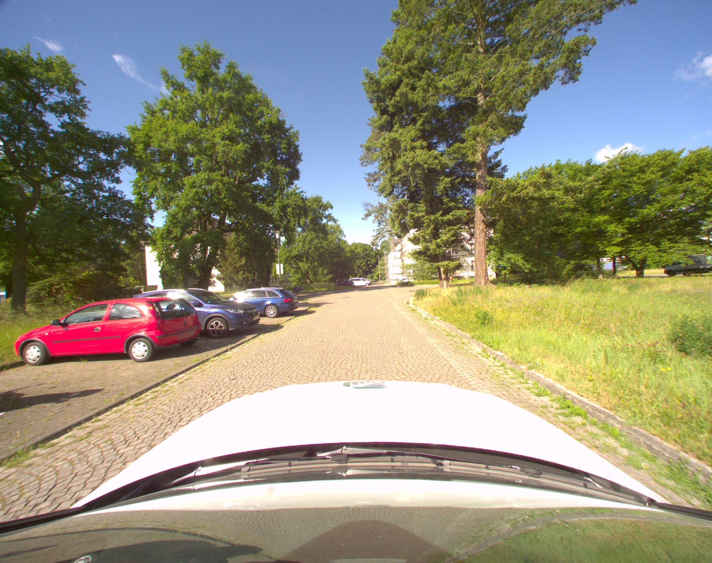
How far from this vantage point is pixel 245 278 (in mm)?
45465

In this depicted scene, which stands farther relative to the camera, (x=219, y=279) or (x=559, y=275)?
(x=219, y=279)

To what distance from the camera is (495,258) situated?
1904 centimetres

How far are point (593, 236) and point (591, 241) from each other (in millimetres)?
910

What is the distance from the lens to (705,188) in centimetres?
1765

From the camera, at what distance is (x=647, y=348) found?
3.98m

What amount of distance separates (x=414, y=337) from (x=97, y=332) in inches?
294

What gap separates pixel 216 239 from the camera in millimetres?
25809

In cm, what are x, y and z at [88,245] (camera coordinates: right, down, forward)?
(-2267, -279, 2216)

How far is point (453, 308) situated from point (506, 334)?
454cm

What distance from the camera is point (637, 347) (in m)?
3.70

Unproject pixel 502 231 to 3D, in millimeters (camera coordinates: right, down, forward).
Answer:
(10438, -3553, 19645)

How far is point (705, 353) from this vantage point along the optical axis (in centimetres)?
378

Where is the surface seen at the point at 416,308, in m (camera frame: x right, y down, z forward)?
(2.84, 1.40, 13.50)

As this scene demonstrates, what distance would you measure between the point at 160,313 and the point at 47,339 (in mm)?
2477

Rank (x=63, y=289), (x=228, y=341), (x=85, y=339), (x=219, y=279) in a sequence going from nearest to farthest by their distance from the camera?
(x=85, y=339)
(x=228, y=341)
(x=63, y=289)
(x=219, y=279)

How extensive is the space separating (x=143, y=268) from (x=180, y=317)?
67.5m

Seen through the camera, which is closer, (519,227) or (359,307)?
(359,307)

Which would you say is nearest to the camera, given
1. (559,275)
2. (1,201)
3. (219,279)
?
(1,201)

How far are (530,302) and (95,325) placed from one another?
1175 centimetres

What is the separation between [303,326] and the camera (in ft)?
32.7

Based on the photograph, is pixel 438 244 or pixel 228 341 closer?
pixel 228 341

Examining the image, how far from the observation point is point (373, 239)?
25406 mm
